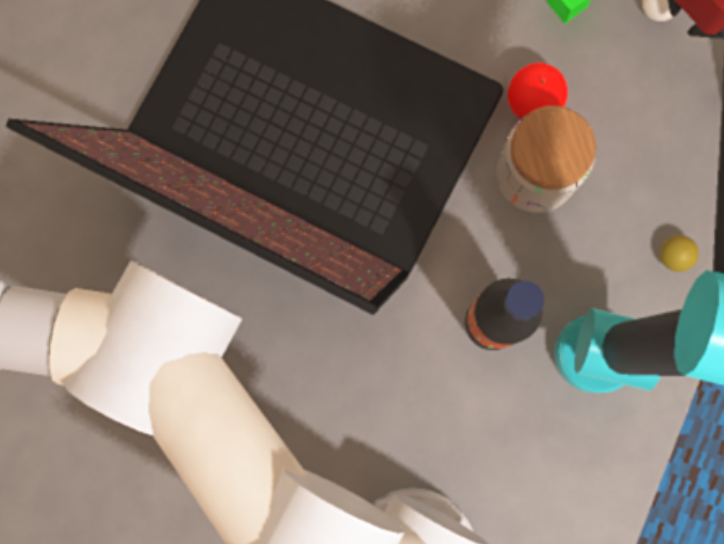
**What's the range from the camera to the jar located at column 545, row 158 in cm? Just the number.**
78.3

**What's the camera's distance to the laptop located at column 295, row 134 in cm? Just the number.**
89.6

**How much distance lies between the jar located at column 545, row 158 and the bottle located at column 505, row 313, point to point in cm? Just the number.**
19.2

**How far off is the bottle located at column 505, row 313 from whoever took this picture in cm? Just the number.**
67.0

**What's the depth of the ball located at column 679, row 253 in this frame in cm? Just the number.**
83.2

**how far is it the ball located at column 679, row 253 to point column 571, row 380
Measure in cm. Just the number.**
17.3

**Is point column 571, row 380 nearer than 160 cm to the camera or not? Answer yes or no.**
Yes.

